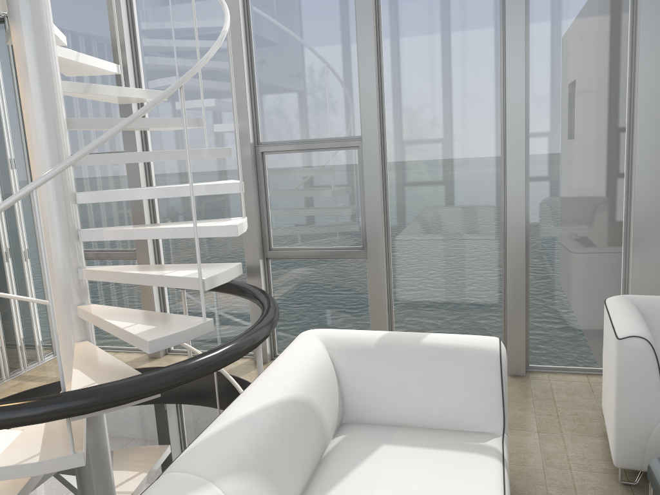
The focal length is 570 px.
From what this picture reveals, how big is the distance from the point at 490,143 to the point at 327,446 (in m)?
2.27

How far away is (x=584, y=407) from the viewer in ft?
10.8

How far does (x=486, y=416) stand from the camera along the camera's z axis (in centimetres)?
235

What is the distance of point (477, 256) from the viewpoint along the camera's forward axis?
3836 mm

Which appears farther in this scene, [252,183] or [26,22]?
[252,183]

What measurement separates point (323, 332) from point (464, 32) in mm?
2177

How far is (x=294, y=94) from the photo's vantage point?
397 centimetres

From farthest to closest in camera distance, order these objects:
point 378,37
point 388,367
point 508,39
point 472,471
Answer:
point 378,37 > point 508,39 > point 388,367 > point 472,471

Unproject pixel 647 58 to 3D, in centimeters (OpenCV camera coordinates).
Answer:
(181, -108, 327)

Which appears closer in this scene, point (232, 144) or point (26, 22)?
point (26, 22)

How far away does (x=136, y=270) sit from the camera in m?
2.92

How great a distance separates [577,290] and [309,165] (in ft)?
6.47

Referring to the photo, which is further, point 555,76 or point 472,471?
point 555,76

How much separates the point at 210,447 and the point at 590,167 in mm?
2928

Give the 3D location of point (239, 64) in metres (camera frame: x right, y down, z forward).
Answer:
(-0.62, -1.25, 3.93)

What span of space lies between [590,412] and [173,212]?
3.16 m

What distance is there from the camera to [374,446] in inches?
88.7

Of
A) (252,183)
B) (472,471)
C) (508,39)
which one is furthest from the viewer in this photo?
(252,183)

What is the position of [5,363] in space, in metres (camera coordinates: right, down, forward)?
(-2.42, 0.87, 4.26)

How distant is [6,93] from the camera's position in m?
4.40

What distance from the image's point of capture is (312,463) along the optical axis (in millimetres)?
2073

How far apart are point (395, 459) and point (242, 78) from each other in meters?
2.78

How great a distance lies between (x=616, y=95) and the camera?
3.44 meters
